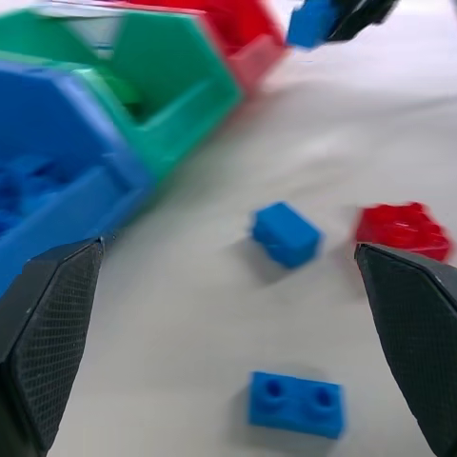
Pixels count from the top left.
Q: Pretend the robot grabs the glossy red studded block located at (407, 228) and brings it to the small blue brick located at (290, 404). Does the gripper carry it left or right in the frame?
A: left
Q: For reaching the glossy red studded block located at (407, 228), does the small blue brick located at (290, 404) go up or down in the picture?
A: up
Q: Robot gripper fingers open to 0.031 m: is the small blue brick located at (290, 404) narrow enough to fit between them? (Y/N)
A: Y
